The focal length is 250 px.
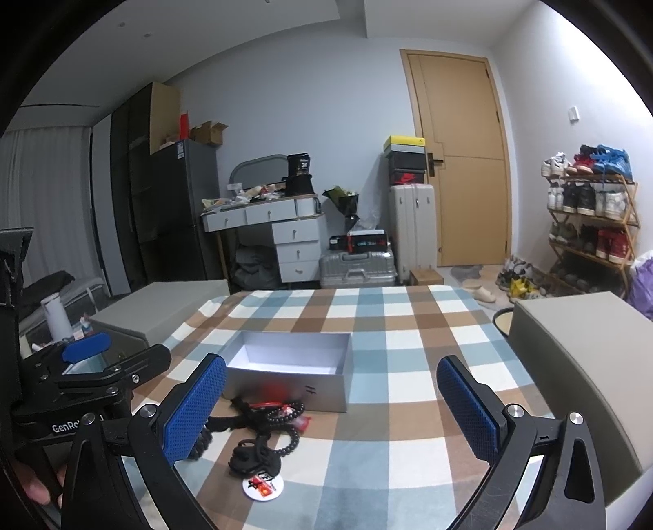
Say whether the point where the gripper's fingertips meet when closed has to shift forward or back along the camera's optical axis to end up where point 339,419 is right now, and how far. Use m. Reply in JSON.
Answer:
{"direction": "forward", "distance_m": 0.147}

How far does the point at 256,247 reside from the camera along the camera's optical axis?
2.13 metres

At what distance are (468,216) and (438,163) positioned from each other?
0.55 meters

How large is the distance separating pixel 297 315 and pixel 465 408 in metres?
0.51

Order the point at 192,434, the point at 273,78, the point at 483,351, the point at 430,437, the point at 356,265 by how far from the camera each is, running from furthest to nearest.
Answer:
the point at 273,78 > the point at 356,265 > the point at 483,351 > the point at 430,437 > the point at 192,434

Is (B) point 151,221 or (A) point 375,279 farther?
(B) point 151,221

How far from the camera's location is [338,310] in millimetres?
576

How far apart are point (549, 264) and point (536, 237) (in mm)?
286

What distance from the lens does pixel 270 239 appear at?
2.22 meters

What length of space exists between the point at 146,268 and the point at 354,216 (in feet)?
7.04

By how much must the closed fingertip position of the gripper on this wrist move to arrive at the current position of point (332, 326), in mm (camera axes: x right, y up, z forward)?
(-4, -52, 380)

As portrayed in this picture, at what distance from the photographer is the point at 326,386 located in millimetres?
277

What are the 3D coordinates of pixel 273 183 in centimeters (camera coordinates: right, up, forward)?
(-52.2, 86.5, 202.1)

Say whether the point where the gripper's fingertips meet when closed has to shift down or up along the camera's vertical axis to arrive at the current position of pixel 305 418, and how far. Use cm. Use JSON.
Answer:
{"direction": "down", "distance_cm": 12.2}

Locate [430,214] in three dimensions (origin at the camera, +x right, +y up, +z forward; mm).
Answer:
(651, 460, 1554)

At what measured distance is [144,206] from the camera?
6.111 ft

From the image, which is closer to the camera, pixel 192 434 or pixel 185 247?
pixel 192 434

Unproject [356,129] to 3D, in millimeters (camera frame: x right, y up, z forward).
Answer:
(200, 1313, 1852)

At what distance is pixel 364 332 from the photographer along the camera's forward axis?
0.47 meters

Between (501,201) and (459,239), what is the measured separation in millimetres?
588

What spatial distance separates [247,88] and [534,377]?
2.79 meters

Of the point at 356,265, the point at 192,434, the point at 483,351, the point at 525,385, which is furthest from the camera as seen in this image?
the point at 356,265

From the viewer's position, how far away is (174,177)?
167.6 cm

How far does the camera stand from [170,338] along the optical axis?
484mm

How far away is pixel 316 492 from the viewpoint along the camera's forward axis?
181 millimetres

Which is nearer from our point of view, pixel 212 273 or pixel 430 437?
pixel 430 437

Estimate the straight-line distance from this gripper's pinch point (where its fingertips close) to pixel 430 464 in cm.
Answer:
19.0
